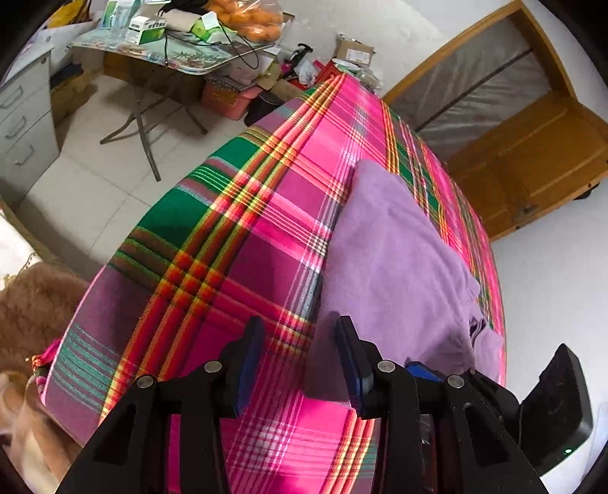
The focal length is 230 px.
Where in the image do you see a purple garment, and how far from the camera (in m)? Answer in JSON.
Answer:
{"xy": [391, 262], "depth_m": 0.189}

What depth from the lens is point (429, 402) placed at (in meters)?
0.062

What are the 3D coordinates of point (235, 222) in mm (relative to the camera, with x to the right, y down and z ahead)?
(-42, -25, 144)

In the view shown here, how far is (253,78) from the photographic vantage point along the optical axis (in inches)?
38.57

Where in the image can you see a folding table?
[182,61]

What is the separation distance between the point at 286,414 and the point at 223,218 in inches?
4.93

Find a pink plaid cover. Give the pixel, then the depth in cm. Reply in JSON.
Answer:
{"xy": [236, 243], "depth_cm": 13.9}

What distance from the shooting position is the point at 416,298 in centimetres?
18.9

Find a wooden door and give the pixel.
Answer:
[532, 160]

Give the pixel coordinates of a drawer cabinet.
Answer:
(22, 125)

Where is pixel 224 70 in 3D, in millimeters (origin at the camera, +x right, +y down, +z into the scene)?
(-422, -1029, 895)

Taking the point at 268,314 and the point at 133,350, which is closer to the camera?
the point at 133,350

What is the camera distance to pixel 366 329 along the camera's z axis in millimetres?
155

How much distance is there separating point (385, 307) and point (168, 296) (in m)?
0.148

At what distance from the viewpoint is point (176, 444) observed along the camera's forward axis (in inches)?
3.13

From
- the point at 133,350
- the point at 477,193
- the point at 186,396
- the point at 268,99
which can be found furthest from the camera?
the point at 477,193

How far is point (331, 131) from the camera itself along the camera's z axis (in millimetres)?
256

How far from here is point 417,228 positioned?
218 millimetres

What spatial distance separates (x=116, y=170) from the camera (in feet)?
2.270

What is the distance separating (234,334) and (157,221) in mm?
79

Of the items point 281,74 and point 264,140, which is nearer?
point 264,140

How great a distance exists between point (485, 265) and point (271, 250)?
60.2 cm
